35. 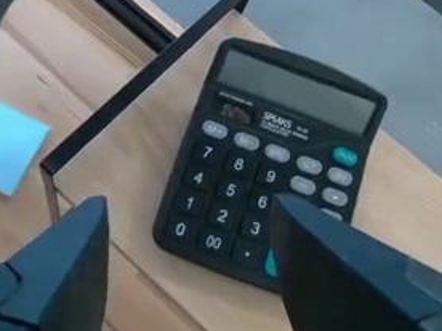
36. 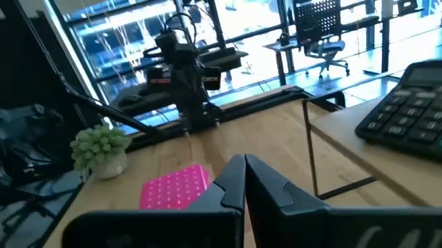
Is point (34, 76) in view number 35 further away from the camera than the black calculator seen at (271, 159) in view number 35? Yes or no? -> Yes.
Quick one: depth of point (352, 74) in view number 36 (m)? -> About 3.404 m.
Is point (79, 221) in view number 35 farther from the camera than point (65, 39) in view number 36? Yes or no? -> No.
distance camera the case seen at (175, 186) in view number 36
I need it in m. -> About 0.404 m.
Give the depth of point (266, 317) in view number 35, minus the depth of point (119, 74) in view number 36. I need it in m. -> -3.185 m.
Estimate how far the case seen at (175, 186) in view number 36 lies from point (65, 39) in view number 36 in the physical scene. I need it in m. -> About 3.719 m.
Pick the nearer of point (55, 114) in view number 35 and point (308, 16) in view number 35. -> Point (55, 114) in view number 35.
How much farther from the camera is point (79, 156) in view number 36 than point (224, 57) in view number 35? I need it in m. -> 0.212 m.
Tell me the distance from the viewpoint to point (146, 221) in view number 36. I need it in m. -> About 0.034 m.
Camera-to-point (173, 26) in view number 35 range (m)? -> About 0.556 m.
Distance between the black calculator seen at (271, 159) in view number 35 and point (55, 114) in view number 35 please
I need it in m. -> About 0.253 m.
